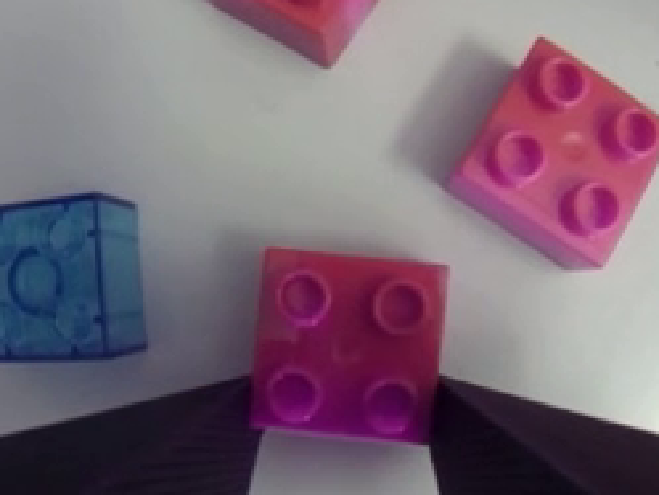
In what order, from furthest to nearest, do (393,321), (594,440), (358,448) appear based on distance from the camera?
(358,448) > (393,321) > (594,440)

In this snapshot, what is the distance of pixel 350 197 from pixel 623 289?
6.0 cm

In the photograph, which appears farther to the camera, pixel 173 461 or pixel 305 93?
pixel 305 93

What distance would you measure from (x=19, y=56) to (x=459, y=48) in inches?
4.11

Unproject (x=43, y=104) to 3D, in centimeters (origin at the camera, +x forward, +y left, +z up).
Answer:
(12.8, 6.7, 3.3)

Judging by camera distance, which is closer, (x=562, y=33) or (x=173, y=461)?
(x=173, y=461)

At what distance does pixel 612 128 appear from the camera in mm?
96

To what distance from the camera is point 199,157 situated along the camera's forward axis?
0.124 m

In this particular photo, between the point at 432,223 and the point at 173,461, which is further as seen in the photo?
the point at 432,223

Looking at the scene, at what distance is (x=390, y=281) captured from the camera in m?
0.095

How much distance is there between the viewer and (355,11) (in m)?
0.113

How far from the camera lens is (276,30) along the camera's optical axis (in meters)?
0.117

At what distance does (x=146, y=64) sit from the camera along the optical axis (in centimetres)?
12.6

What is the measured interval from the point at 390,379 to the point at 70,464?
0.054 m

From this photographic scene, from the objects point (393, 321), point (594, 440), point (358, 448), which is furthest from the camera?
point (358, 448)

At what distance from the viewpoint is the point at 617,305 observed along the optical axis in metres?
0.115

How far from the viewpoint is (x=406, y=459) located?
0.384 ft

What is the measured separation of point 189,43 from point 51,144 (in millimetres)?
39

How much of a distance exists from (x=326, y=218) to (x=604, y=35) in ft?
0.244

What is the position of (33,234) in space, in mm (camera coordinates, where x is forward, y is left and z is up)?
(107, 57, 2)

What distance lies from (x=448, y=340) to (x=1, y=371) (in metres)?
0.102

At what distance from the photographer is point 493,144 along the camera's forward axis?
0.099m

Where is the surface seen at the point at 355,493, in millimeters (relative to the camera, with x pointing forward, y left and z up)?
(117, -5, -51)
